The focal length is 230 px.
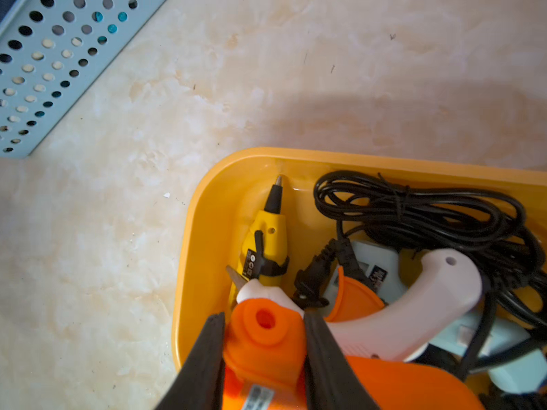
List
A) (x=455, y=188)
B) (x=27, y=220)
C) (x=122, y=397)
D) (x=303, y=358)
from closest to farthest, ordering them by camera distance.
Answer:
(x=303, y=358), (x=455, y=188), (x=122, y=397), (x=27, y=220)

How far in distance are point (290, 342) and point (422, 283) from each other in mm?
86

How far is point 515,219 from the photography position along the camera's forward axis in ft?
0.410

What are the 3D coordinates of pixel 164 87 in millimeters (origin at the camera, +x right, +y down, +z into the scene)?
(-111, -111, 226)

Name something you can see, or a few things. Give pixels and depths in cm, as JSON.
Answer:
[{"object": "pale handle", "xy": [411, 319], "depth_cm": 11.8}, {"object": "smaller yellow glue gun", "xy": [268, 231], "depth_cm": 17.1}]

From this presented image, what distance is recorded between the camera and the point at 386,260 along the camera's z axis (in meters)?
0.149

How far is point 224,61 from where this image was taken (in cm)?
21.2

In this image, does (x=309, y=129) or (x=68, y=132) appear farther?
(x=68, y=132)

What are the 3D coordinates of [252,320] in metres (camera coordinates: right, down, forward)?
(-0.007, 0.037, 0.079)

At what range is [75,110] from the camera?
0.251m

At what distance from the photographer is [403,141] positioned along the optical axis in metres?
0.179

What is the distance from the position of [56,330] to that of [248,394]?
0.315 meters

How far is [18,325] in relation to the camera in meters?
0.269

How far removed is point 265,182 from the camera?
0.189 meters

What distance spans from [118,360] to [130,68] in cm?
29.0

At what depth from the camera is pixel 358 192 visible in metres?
0.139

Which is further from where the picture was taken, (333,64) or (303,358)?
(333,64)

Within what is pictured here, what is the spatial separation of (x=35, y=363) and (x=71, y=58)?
326 mm
